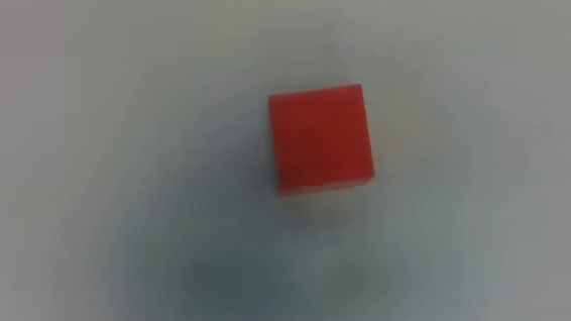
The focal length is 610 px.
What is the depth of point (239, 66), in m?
0.301
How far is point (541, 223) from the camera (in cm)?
30.4
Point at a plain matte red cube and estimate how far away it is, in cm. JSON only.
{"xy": [320, 136], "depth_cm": 26.2}
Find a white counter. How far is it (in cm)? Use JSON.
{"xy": [504, 245], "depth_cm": 30.2}
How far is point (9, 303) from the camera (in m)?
0.284
